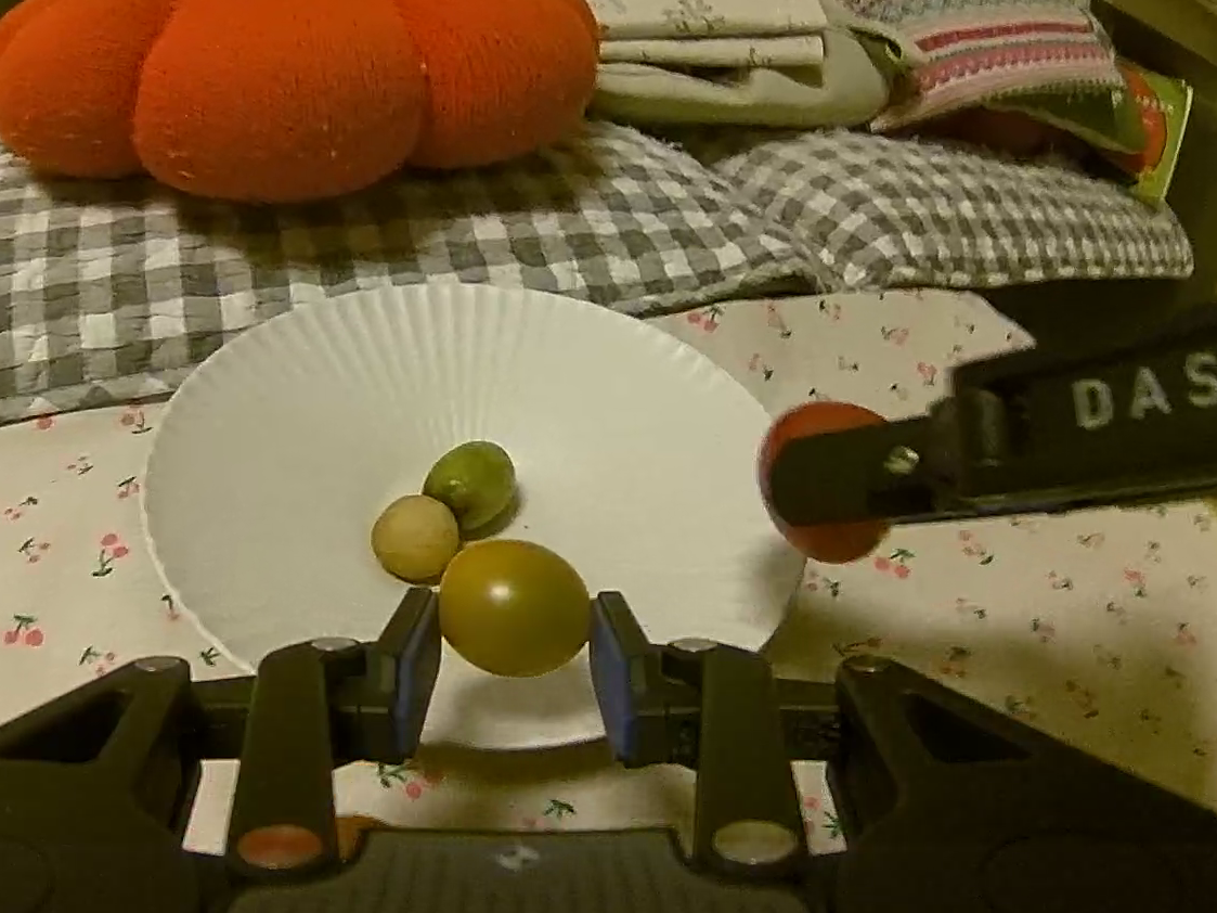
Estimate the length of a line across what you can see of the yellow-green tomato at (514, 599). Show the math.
True size ≈ 2.6 cm
Endpoints: (514, 540), (514, 676)
Size in pixels = 676 - 540 = 136 px
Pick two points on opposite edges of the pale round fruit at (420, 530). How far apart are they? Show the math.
True size ≈ 2.7 cm
Endpoints: (389, 572), (441, 503)
Size in pixels = √((441 - 389)² + (572 - 503)²) = 86 px
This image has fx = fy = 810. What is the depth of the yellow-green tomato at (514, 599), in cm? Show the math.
Distance from the camera = focal length × true size / size in pixels = 810 × 2.6 / 136 = 15.5 cm
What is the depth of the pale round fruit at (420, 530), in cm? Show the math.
Distance from the camera = focal length × true size / size in pixels = 810 × 2.7 / 86 = 25.4 cm
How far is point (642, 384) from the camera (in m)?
0.306
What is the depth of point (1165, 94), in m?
0.594
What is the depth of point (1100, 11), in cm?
102.2
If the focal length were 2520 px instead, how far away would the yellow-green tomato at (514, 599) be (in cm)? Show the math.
Distance from the camera = focal length × true size / size in pixels = 2520 × 2.6 / 136 = 48.2 cm
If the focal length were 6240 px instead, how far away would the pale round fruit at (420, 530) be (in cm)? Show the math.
Distance from the camera = focal length × true size / size in pixels = 6240 × 2.7 / 86 = 195.9 cm
